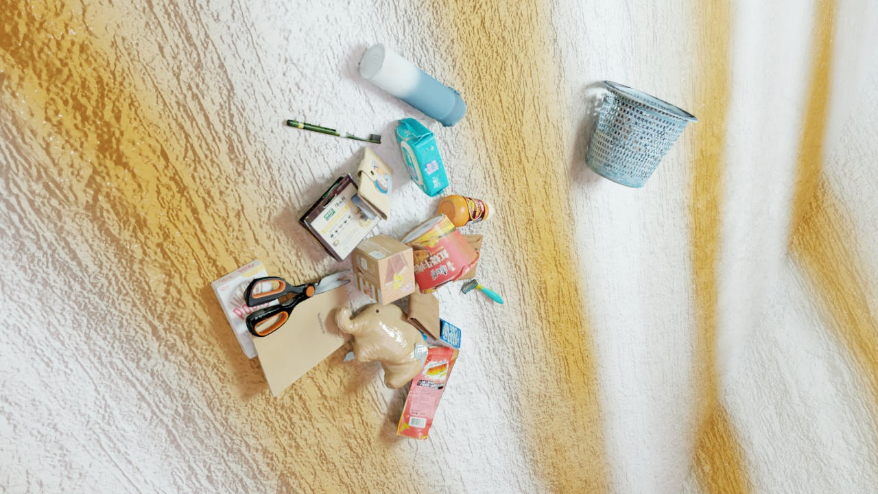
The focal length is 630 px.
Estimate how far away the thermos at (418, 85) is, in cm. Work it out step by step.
Edges: (363, 55), (462, 117)
Real span parallel to the image plane: about 20.7 cm
Span in the image = sqrt((462 - 363)^2 + (117 - 55)^2) = 117 px
Depth = focal length * real span / span in the image = 630 * 20.7 / 117 = 111.5 cm
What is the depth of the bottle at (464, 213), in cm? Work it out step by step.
Edges: (437, 206), (488, 217)
Real span parallel to the image plane: about 10.8 cm
Span in the image = sqrt((488 - 437)^2 + (217 - 206)^2) = 52 px
Depth = focal length * real span / span in the image = 630 * 10.8 / 52 = 130.8 cm
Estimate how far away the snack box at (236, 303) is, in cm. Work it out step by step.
Edges: (218, 279), (256, 356)
Real span parallel to the image plane: about 14.6 cm
Span in the image = sqrt((256 - 218)^2 + (356 - 279)^2) = 86 px
Depth = focal length * real span / span in the image = 630 * 14.6 / 86 = 107.0 cm
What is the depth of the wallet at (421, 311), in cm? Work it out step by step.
Edges: (416, 283), (437, 340)
Real span parallel to the image plane: about 12.5 cm
Span in the image = sqrt((437 - 416)^2 + (340 - 283)^2) = 61 px
Depth = focal length * real span / span in the image = 630 * 12.5 / 61 = 129.1 cm
